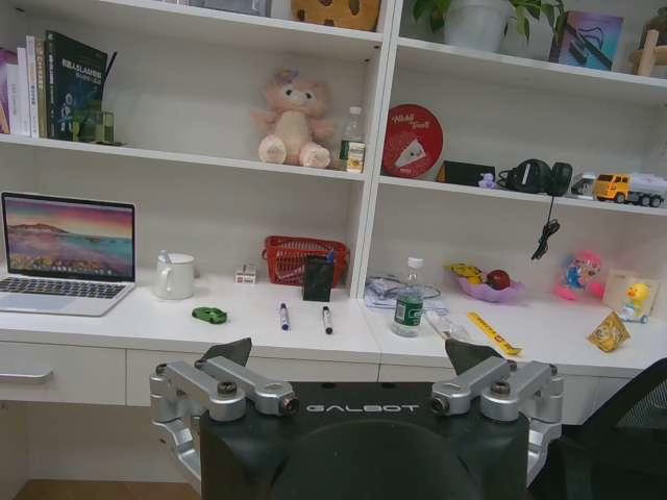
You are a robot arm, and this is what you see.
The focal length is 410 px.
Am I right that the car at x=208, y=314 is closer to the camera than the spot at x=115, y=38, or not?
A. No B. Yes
B
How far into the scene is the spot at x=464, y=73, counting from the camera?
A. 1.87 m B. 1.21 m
B
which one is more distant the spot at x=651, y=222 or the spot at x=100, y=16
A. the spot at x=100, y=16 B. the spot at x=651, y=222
B
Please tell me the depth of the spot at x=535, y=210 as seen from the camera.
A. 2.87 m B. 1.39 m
B
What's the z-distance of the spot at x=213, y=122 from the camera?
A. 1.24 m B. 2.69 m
A
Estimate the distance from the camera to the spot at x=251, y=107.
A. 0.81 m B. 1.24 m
B
